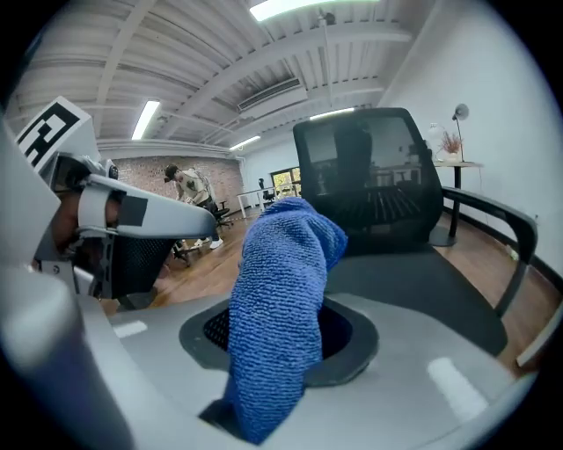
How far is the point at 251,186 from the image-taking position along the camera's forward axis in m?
5.921

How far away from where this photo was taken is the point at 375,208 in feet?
1.214

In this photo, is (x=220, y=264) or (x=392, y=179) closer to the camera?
(x=392, y=179)

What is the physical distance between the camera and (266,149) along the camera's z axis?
506.7cm

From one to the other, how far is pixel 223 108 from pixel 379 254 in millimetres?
3978

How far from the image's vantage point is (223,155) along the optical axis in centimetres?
477.5

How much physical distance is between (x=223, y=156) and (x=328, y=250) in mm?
5863

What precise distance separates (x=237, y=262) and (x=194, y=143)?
148.81 inches

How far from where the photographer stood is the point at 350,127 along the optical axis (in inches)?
15.38

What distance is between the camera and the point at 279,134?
4.243m

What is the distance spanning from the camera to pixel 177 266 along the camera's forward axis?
5.190ft

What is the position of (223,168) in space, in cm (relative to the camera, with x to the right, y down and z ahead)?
(-219.9, -216.3, 493.3)

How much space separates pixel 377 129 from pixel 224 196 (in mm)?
5223

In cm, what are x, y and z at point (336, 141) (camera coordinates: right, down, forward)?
(20.6, -28.7, 40.6)

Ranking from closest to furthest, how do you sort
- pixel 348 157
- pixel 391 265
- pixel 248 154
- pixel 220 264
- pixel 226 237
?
1. pixel 391 265
2. pixel 348 157
3. pixel 220 264
4. pixel 226 237
5. pixel 248 154

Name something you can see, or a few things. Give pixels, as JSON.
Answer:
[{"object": "cloth", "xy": [282, 299]}]

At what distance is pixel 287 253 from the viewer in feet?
0.215

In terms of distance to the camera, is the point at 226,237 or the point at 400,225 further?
the point at 226,237
